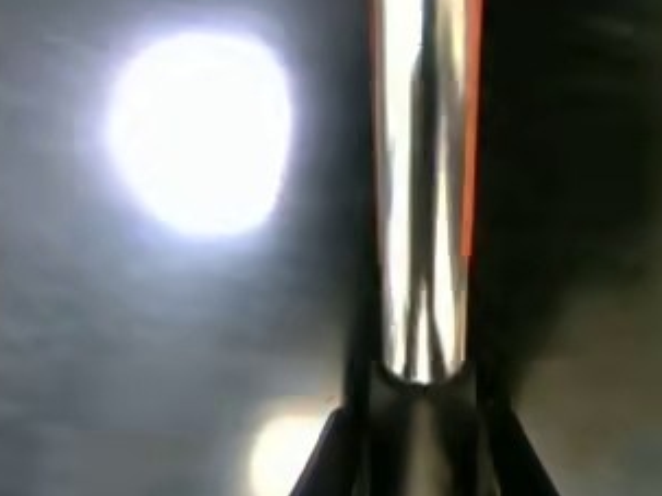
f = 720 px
**Is the surface at x=577, y=435 in excess of 20 cm from the lens?
a: No
b: Yes**
a

**Depth to the surface at x=147, y=344, please.
a: 7.3 cm
b: 10.6 cm
c: 15.2 cm
d: 5.1 cm**
b

**Tell me the distance from the viewpoint to the surface at x=643, y=326.
a: 5.6 cm
b: 9.1 cm**
b

**camera to the surface at x=542, y=64 distance pls
a: 15.8 cm
b: 32.0 cm
c: 3.9 cm
d: 7.8 cm**
d

**From where this photo was taken, how far away is the surface at x=660, y=101?
a: 5.5 cm
b: 11.0 cm
c: 3.9 cm
d: 7.8 cm**
d

**I'd like to know the distance between the surface at x=542, y=64 and the surface at x=577, y=435.
a: 5.4 cm
b: 3.6 cm**
a

